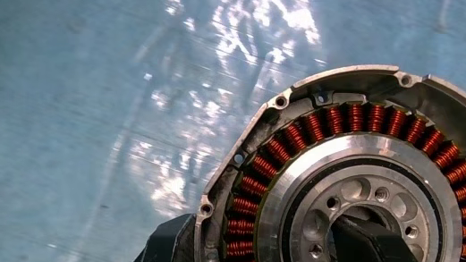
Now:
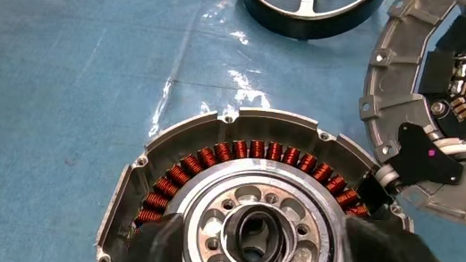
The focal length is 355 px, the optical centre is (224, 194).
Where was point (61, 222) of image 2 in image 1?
[65, 117]
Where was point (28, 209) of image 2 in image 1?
[29, 96]
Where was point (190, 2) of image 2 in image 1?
out of view
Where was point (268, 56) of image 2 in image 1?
out of view
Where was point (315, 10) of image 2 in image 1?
out of view
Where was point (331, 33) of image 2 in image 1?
out of view
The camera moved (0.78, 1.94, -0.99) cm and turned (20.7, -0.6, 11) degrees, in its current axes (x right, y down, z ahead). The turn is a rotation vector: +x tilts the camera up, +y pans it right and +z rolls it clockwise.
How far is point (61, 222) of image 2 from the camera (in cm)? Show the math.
In image 1: (65, 117)
Lens distortion: small
Corrected for the turn = (65, 117) rotated by (-20.7, 0.6, -11) degrees = (70, 278)
Parallax in y = 278 - 222 = 56 px
Pixels from centre = 278 - 194 = 84 px
Depth = (focal length * move down - pixels from centre * move ahead) / parallax = (355 * 1.94 - 84 * (-0.99)) / 56 = (688.7 - (-83.16)) / 56 = 771.86 / 56 = 13.8 cm
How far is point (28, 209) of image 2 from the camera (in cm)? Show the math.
In image 1: (29, 96)
Lens distortion: small
Corrected for the turn = (29, 96) rotated by (-20.7, 0.6, -11) degrees = (34, 264)
Parallax in y = 264 - 209 = 55 px
Pixels from centre = 264 - 194 = 70 px
Depth = (focal length * move down - pixels from centre * move ahead) / parallax = (355 * 1.94 - 70 * (-0.99)) / 55 = (688.7 - (-69.3)) / 55 = 758 / 55 = 13.8 cm
